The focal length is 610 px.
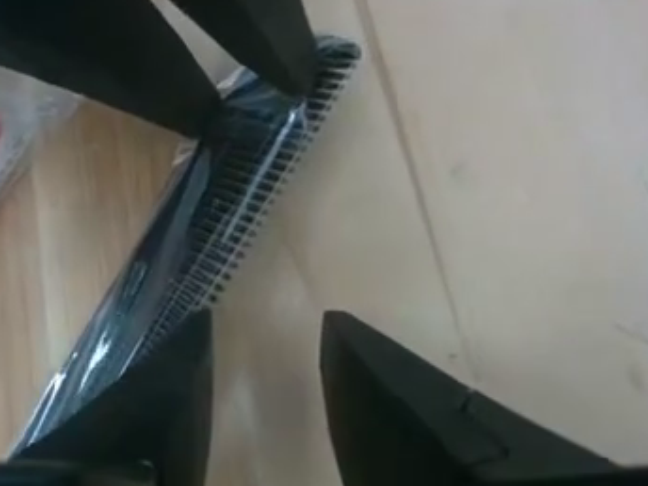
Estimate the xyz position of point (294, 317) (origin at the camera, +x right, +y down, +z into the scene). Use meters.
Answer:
(-0.006, 0.015, 0.122)

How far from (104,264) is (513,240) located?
8.5 centimetres

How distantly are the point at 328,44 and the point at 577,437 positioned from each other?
0.088 meters

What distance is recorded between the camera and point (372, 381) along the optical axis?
81mm

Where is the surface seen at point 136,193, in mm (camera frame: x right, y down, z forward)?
(-43, -11, 136)

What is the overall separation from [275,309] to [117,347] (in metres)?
0.035

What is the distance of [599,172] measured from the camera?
117 mm

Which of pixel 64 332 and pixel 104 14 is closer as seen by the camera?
pixel 104 14

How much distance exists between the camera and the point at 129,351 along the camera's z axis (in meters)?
0.125

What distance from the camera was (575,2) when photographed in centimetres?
12.5

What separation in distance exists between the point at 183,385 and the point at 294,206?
6.2cm

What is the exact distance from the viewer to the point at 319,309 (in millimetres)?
122

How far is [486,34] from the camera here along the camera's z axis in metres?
0.127

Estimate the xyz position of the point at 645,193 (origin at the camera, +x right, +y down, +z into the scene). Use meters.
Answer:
(0.054, -0.009, 0.115)

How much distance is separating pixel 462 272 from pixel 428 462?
0.181ft

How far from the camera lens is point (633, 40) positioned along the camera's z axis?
121mm

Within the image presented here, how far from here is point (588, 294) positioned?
0.371ft

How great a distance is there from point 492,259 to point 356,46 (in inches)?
2.06

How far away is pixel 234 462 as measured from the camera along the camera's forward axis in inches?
4.63

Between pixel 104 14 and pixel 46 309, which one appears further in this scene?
pixel 46 309
